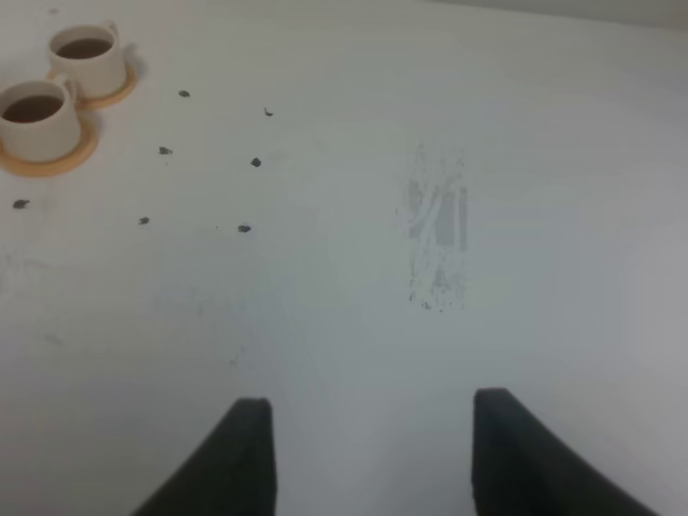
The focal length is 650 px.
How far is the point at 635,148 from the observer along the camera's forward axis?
529 mm

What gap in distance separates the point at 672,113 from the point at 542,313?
0.26 meters

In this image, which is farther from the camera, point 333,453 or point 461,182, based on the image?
point 461,182

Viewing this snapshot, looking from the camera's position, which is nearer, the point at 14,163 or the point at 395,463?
the point at 395,463

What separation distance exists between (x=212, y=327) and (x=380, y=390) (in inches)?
4.34

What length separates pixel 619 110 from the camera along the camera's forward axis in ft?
1.84

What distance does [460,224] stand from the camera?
0.47m

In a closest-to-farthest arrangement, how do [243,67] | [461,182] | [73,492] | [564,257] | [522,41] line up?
[73,492] → [564,257] → [461,182] → [243,67] → [522,41]

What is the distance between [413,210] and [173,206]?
171 millimetres

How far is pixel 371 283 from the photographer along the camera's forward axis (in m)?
0.43

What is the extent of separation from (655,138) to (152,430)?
443mm

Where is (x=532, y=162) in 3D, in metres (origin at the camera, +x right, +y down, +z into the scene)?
(0.145, -0.075, 0.512)

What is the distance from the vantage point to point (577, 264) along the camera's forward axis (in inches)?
17.69

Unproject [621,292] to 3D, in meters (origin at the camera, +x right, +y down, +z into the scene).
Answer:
(0.182, 0.022, 0.436)

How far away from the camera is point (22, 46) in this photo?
57.3 cm

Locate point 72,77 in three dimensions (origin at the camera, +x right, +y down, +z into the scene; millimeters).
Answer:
(-209, -138, 505)

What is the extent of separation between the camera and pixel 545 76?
1.920ft

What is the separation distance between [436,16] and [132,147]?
0.32 m

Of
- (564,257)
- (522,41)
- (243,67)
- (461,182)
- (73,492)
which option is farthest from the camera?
(522,41)

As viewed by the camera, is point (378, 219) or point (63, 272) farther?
point (378, 219)

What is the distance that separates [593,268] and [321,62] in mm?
294

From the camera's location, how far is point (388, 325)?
411 millimetres

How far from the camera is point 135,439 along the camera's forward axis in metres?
0.36
